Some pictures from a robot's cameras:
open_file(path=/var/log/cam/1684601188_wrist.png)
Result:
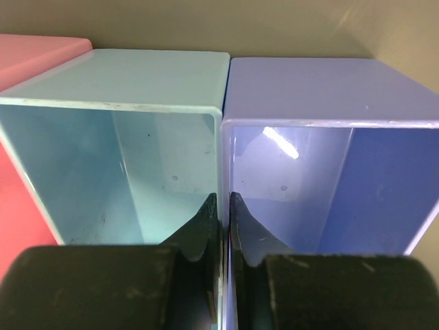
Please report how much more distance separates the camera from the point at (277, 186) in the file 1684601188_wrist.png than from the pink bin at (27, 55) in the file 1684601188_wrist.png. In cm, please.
8.5

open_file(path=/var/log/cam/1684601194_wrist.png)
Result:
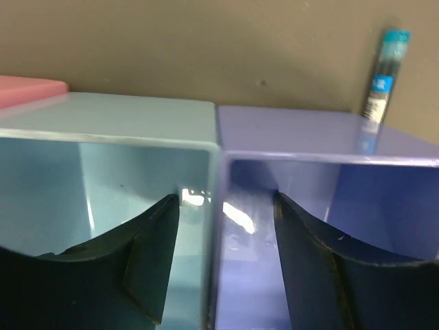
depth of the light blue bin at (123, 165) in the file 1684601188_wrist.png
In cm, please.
21.3

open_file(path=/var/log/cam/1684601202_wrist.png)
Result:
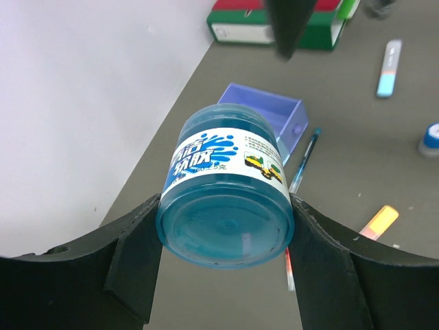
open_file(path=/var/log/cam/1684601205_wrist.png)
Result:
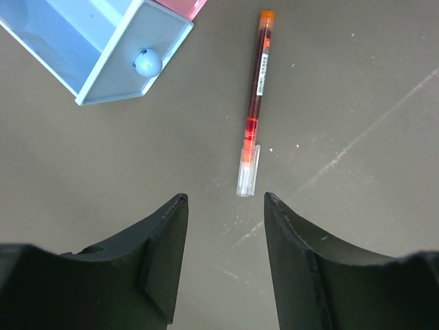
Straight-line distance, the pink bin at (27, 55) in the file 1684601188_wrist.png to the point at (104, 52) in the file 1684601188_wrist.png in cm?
3.8

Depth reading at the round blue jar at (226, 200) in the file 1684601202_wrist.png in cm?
10.6

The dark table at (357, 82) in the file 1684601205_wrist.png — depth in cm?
19.4

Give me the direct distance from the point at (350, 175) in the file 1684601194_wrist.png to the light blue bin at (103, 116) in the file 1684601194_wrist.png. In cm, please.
11.4

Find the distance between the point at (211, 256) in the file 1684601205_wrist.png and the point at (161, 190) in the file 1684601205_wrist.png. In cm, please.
8.1

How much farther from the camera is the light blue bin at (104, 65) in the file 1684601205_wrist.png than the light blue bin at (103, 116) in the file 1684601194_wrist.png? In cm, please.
6.3

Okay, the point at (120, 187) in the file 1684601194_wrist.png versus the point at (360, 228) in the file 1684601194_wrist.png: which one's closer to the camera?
point at (360, 228) in the file 1684601194_wrist.png

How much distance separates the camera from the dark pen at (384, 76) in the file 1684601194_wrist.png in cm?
12.4

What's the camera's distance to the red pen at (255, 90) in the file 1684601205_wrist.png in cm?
20.5

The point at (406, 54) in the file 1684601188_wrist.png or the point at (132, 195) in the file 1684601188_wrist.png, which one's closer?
point at (406, 54) in the file 1684601188_wrist.png

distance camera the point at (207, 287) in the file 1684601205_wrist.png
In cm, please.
27.4

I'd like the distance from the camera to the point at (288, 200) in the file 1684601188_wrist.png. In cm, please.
21.8

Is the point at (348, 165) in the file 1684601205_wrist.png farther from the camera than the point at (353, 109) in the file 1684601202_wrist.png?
no

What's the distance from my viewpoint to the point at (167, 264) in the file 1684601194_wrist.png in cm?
12.5

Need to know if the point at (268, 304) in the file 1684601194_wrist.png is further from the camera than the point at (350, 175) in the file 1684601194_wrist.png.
yes

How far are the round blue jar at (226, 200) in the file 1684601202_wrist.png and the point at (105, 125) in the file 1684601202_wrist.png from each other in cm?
57.4

